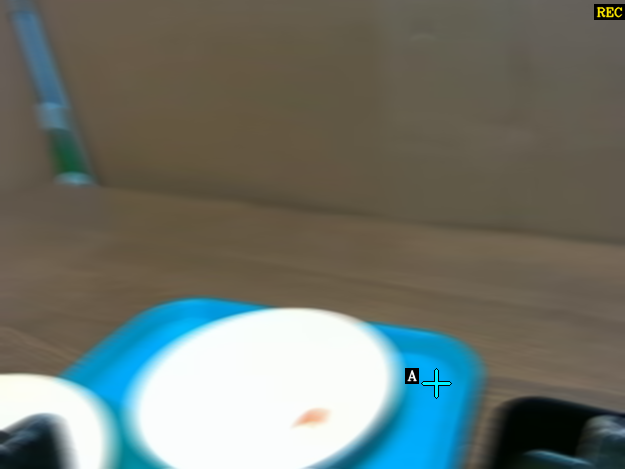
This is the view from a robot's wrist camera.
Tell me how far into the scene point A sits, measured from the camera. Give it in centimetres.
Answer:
39.3 cm
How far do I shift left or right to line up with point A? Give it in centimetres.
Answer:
Right by 8.1 cm
